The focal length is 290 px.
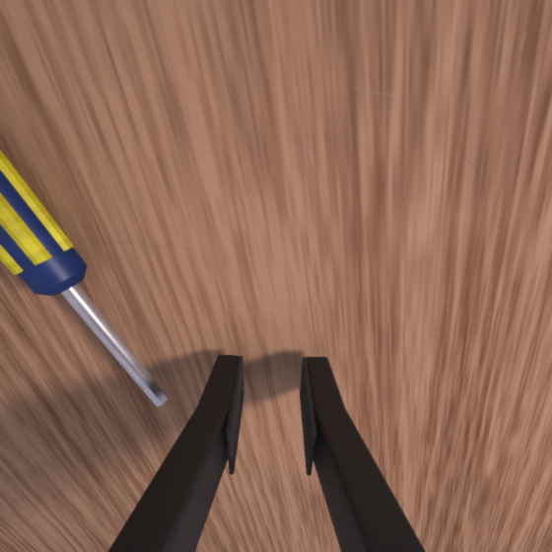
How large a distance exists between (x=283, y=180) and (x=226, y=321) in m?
0.054

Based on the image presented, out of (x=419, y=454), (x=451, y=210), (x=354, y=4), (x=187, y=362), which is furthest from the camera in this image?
(x=419, y=454)

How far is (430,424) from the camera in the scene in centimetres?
13.0

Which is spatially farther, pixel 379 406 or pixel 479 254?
pixel 379 406

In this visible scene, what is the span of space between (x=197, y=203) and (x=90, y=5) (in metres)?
0.051

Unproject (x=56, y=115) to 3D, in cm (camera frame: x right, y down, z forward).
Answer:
(-6.0, -4.3, 7.8)

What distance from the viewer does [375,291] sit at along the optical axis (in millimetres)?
101

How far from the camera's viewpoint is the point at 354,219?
0.297 feet

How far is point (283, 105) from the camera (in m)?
0.077

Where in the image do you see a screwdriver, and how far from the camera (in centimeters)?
(56, 267), 8.1 centimeters

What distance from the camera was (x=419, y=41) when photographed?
72 millimetres

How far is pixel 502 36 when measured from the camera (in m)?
0.072

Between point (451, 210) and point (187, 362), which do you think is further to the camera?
point (187, 362)

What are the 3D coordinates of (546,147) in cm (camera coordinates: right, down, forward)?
(7.8, -3.7, 8.2)

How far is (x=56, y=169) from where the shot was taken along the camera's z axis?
83 millimetres

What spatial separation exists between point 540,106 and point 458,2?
36mm

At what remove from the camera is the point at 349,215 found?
90 millimetres

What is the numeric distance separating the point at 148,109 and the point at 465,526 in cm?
25.6
